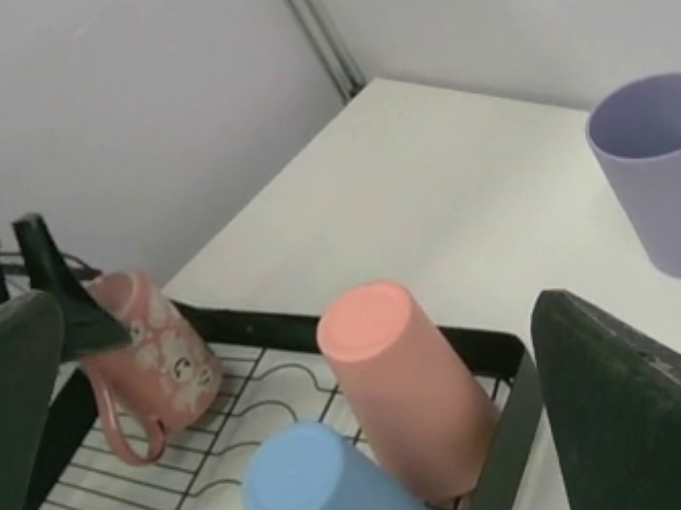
(1) I'm trying to tell which is farther from the camera, point column 484, row 322 or point column 25, row 114.
Solution: point column 25, row 114
(2) I'm trying to tell which is farther from the camera, point column 629, row 92 or point column 568, row 149.
Solution: point column 568, row 149
(3) I'm trying to tell which is farther from the camera, point column 541, row 240 or point column 194, row 281.
Solution: point column 194, row 281
(4) What is the true 3D distance from point column 411, row 448 to point column 568, row 149 in cm?
Solution: 35.7
(5) i need the depth for point column 411, row 448
In cm, please.
Solution: 48.4
(6) What's the length of the vector from point column 194, row 281 to point column 484, row 322 in cm?
Solution: 34.0
